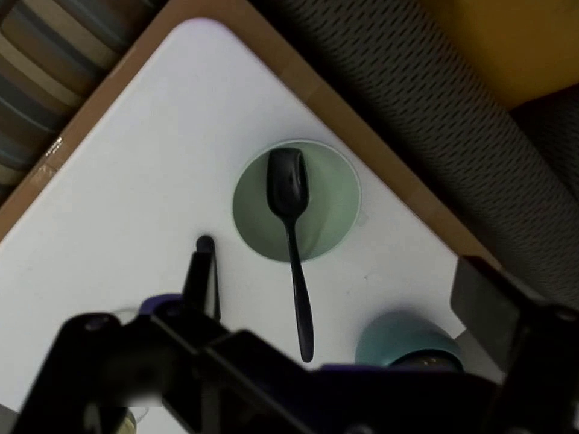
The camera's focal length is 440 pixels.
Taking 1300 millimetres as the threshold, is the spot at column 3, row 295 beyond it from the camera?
no
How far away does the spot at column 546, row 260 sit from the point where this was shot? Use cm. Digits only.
75.8
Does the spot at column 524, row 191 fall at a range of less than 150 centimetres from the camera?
yes
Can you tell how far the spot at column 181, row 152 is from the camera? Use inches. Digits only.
20.9
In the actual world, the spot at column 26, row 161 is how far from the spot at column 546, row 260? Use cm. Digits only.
80.6
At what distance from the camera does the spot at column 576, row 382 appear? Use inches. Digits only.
3.5
